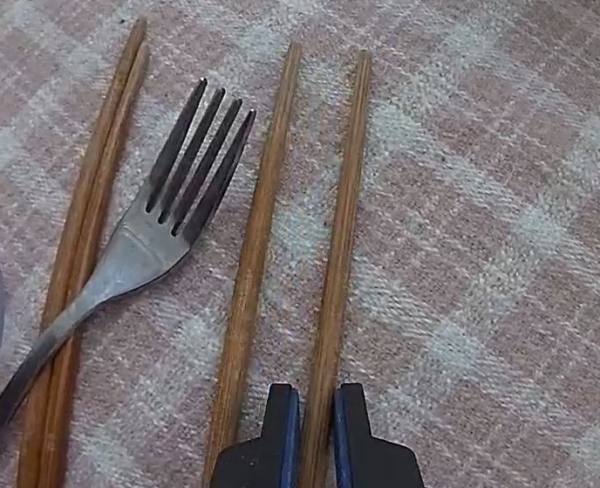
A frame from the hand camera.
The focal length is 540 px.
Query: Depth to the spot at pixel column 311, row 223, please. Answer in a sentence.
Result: That's 0.138 m.
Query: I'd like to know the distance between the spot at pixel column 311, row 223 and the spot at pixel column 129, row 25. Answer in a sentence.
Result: It's about 0.096 m.
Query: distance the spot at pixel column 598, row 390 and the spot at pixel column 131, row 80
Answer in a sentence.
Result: My estimate is 0.159 m.
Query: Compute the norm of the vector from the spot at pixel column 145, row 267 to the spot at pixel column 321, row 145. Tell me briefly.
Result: Best guess: 0.057 m.
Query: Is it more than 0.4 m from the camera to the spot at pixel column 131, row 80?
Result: No
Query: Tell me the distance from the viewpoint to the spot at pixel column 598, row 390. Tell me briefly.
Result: About 0.118 m.
